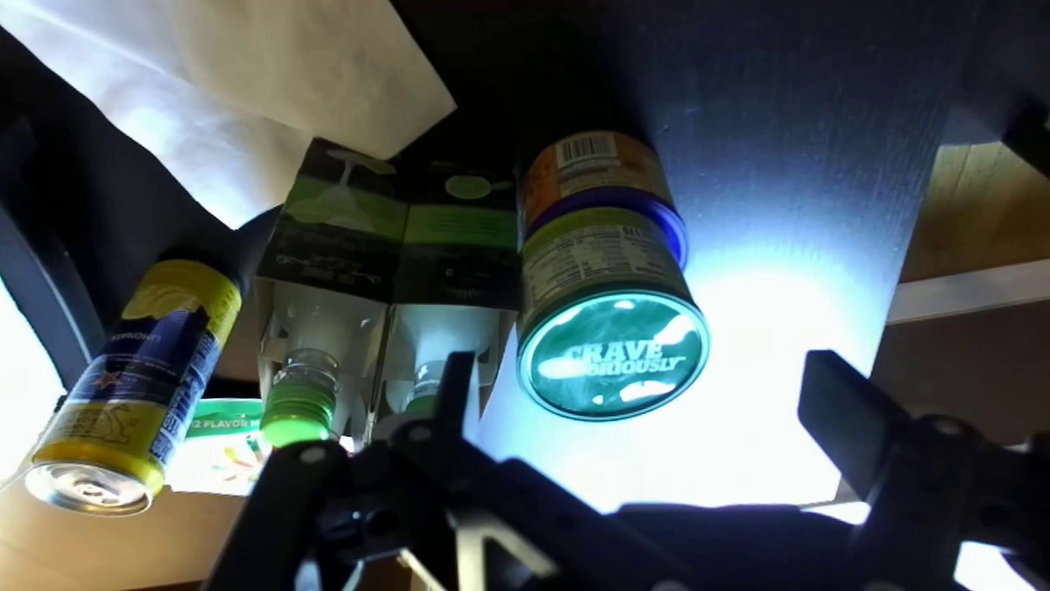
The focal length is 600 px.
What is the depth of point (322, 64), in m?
0.29
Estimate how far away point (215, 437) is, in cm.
47.7
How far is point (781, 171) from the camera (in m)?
0.34
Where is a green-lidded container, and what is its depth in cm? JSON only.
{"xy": [614, 343], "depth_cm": 24.7}
